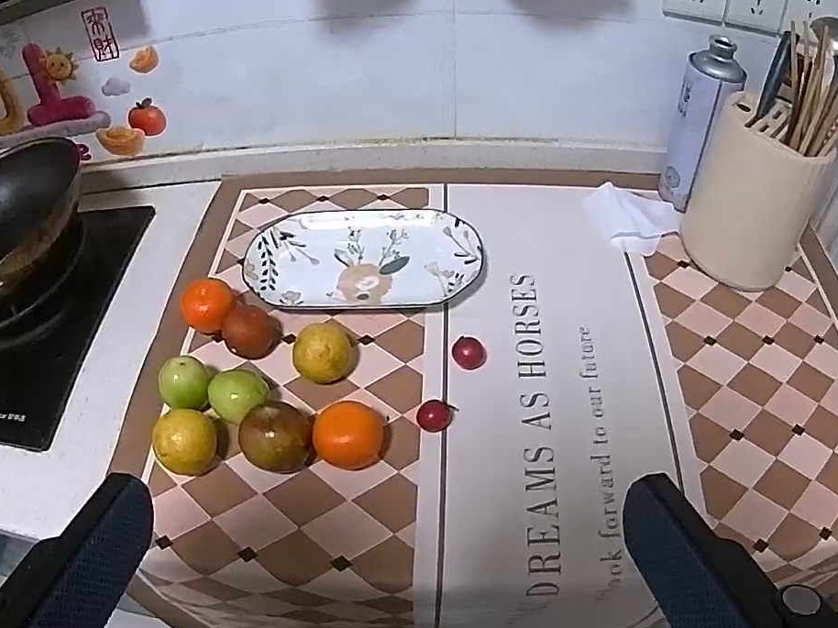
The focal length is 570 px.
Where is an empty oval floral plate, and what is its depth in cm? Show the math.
Position in the image: (365, 259)
Edge pixels: (241, 261), (483, 259)
Size in the image = √((483 - 241)² + (261 - 259)²) = 242 px
Physical size ≈ 27.8 cm
Distance = focal length · physical size / size in the image = 570 · 27.8 / 242 = 65.5 cm
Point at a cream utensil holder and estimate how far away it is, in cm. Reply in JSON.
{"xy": [755, 207], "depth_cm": 51.6}
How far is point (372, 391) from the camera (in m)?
0.548
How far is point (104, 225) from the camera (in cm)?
75.2
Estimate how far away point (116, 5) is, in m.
0.591
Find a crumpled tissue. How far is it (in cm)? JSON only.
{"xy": [635, 221], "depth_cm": 66.7}
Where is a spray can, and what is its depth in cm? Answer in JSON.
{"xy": [700, 120], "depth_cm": 58.8}
